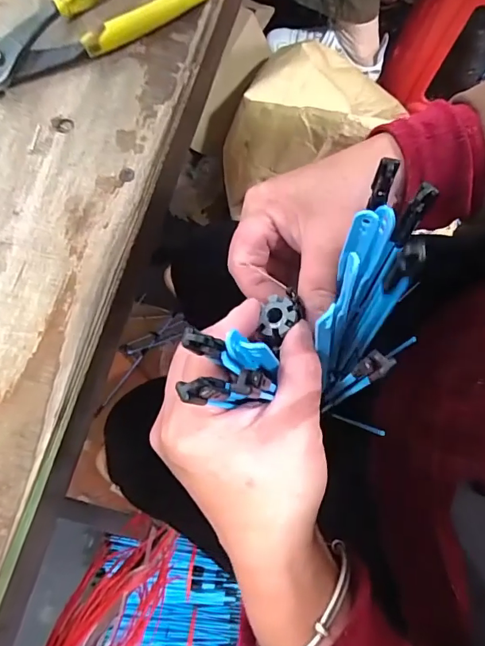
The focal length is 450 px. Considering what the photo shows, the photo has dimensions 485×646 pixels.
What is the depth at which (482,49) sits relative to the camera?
3.908 ft

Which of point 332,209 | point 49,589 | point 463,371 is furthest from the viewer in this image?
point 49,589

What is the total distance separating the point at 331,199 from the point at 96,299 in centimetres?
13.5

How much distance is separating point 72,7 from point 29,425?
0.809 ft

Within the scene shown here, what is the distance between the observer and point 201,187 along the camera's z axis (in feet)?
2.914

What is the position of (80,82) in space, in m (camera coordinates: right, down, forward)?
(-0.097, -0.146, 0.273)

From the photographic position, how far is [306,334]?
0.214 m

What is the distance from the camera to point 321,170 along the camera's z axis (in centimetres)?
23.7

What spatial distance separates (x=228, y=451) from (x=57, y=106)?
8.87 inches

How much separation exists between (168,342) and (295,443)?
854 millimetres

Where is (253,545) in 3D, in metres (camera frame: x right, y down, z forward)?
(0.006, 0.092, 0.192)

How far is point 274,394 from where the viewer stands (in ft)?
0.655

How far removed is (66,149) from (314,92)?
52.1cm

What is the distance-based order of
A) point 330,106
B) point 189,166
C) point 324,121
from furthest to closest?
point 189,166 → point 330,106 → point 324,121

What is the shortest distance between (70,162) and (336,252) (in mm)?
160

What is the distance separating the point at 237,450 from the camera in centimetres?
18.7

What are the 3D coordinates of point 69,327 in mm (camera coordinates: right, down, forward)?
(-89, 2, 240)

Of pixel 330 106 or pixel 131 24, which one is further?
pixel 330 106

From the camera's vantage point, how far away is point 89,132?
0.266 m

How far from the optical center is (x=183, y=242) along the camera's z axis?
1.107m

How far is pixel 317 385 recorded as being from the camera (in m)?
0.203

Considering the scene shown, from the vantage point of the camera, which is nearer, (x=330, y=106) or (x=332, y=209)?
(x=332, y=209)
